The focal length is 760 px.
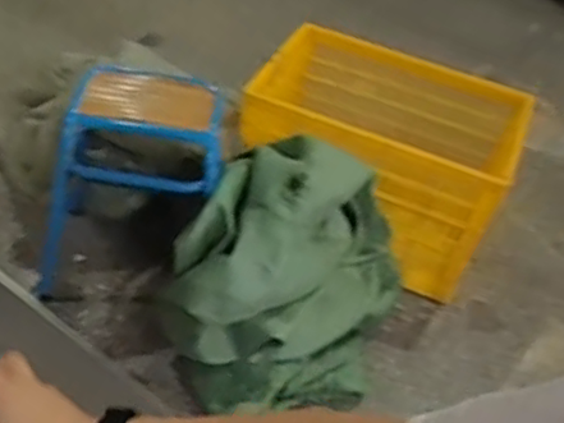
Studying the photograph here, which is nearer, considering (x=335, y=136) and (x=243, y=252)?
(x=243, y=252)

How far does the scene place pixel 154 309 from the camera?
179.6 cm

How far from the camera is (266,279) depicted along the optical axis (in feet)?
5.072

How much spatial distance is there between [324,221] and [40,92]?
0.868 m

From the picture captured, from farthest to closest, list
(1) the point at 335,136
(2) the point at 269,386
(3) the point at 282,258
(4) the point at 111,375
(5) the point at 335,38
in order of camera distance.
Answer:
(5) the point at 335,38, (1) the point at 335,136, (2) the point at 269,386, (3) the point at 282,258, (4) the point at 111,375

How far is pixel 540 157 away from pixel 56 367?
228.8 cm

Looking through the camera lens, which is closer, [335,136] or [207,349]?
[207,349]

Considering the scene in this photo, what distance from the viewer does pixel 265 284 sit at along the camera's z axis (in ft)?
5.085

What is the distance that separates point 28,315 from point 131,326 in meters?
0.980

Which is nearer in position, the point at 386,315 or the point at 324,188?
the point at 324,188

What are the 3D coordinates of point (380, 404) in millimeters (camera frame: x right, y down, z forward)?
(220, 440, 1769)

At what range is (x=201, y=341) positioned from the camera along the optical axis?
156.1 centimetres

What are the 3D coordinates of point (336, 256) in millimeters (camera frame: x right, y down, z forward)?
(124, 104, 1795)

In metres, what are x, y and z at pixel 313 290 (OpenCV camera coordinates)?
(0.068, 0.175, 1.703)

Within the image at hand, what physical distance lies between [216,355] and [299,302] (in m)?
0.216

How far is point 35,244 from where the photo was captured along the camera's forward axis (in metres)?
1.916

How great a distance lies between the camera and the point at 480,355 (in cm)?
194.9

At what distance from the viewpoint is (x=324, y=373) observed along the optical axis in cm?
172.0

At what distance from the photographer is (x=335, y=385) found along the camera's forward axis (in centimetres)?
173.3

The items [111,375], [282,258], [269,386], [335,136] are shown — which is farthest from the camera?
[335,136]

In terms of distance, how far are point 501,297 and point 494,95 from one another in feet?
1.836

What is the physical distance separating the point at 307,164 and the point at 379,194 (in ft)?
1.086

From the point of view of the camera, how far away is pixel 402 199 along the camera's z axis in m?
1.947
